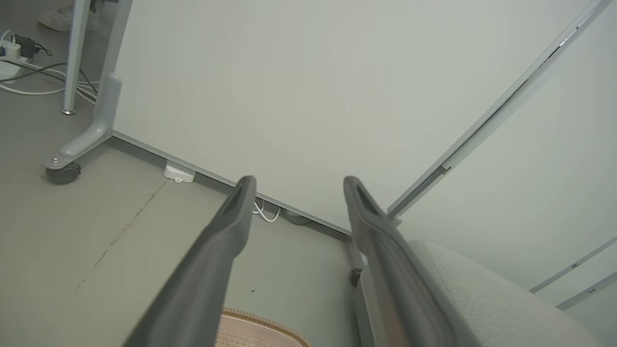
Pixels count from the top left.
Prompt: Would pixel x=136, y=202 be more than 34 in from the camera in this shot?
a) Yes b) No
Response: b)

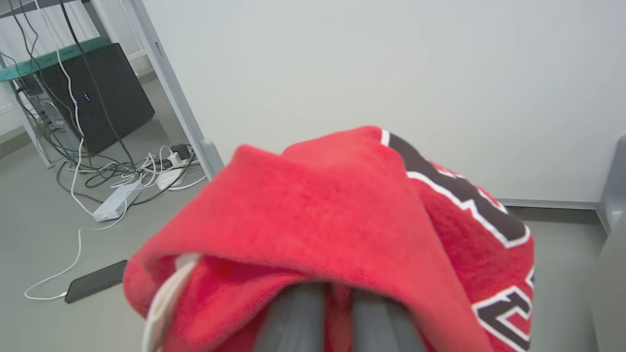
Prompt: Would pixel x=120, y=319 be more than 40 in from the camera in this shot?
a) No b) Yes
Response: a)

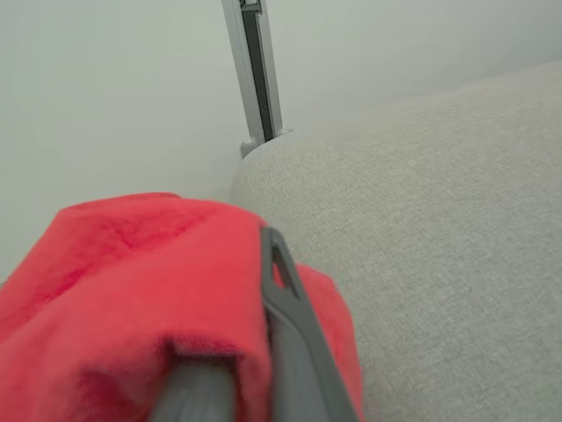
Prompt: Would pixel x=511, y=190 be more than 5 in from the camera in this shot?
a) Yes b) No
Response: a)

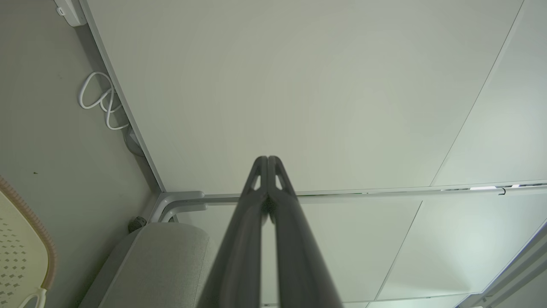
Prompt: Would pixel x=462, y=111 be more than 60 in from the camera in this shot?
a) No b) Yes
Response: a)

